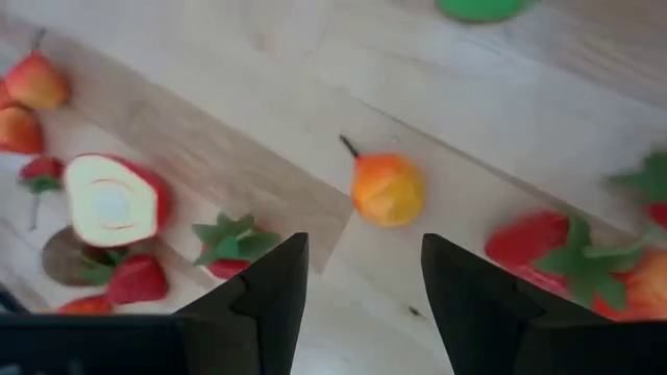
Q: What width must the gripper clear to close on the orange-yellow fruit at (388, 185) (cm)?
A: 3.0
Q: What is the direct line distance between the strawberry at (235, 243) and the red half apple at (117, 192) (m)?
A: 0.087
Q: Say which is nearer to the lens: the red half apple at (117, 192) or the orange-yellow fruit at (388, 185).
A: orange-yellow fruit
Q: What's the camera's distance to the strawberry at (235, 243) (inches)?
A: 6.3
